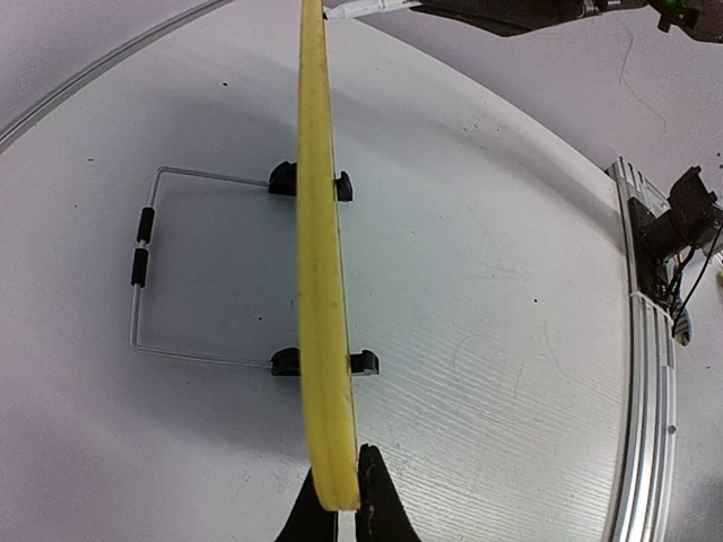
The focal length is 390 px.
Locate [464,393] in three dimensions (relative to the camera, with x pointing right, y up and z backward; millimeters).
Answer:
(91, -104, -288)

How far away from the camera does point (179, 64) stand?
0.382 metres

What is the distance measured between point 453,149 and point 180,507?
17.58 inches

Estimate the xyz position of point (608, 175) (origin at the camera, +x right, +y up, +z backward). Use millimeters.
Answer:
(477, 165, -594)

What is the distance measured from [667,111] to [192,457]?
0.784 metres

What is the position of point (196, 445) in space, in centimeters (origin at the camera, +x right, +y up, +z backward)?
(-10.0, -11.6, -21.4)

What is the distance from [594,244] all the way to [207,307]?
471 mm

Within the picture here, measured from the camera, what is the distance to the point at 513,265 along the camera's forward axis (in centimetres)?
37.4

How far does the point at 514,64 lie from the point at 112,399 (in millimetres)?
680

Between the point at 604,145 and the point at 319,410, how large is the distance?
736 millimetres

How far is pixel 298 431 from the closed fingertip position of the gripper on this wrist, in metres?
0.161

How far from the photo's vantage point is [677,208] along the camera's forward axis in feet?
1.285

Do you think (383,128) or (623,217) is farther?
(623,217)

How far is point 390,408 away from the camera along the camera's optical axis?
26.6cm

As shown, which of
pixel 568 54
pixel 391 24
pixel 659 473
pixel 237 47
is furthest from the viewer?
pixel 391 24

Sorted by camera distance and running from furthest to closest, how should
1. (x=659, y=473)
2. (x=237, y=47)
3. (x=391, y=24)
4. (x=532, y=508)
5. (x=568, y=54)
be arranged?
(x=391, y=24) > (x=568, y=54) > (x=237, y=47) > (x=659, y=473) > (x=532, y=508)

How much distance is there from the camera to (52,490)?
165 mm

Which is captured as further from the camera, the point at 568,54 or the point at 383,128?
the point at 568,54

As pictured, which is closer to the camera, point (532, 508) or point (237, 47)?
point (532, 508)

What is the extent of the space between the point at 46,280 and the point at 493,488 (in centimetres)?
38.0

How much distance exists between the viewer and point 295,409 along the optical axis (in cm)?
24.6

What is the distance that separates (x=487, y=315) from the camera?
13.12 inches

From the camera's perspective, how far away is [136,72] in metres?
0.357

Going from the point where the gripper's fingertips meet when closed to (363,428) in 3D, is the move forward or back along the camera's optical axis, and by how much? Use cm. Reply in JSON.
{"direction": "forward", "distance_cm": 15.9}

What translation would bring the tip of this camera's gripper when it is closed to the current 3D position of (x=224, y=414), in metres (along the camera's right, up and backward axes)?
(-0.084, -0.047, -0.136)

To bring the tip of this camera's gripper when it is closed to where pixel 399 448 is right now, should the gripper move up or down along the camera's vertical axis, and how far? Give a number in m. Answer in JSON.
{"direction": "down", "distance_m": 0.080}

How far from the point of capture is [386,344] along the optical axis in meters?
0.290
